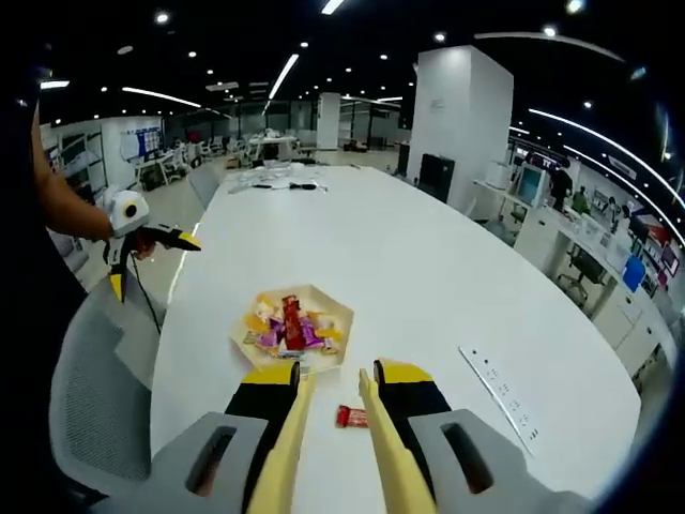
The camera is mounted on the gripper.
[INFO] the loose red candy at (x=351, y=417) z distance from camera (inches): 10.5
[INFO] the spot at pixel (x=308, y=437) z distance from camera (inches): 9.6
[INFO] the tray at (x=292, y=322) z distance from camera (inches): 15.1
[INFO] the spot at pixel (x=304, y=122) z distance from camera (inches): 216.8
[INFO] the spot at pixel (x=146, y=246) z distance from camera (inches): 12.6
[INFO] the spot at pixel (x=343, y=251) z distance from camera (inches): 25.4
